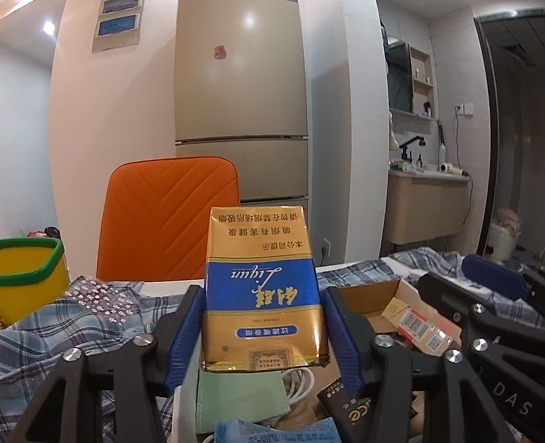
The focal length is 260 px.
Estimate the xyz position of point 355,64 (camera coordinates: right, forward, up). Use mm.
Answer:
(415, 1032, 769)

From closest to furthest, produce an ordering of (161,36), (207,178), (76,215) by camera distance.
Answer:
(207,178), (161,36), (76,215)

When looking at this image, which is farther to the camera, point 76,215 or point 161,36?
point 76,215

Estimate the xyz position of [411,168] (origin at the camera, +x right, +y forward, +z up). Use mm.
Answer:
(764, 1231, 289)

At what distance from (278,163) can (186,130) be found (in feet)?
1.246

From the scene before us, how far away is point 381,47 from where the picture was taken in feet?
3.378

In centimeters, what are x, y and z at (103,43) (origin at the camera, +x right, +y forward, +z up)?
(-102.0, 101.5, 111.2)

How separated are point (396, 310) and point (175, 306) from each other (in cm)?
24.9

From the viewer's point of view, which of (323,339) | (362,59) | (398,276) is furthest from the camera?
(362,59)

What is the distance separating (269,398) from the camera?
14.0 cm

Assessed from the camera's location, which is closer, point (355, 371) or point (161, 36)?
point (355, 371)

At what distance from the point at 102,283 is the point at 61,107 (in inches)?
61.03

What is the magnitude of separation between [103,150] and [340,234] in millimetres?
1443

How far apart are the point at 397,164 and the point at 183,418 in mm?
1443

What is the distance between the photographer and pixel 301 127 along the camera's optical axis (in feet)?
3.206

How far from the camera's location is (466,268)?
147mm

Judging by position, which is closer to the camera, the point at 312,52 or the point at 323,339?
the point at 323,339

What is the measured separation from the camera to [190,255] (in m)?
0.530

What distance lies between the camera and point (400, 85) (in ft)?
4.998

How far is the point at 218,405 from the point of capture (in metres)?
0.143

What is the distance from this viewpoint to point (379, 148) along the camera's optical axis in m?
1.173

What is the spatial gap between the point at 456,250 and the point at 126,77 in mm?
2652

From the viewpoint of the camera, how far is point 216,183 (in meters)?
0.520
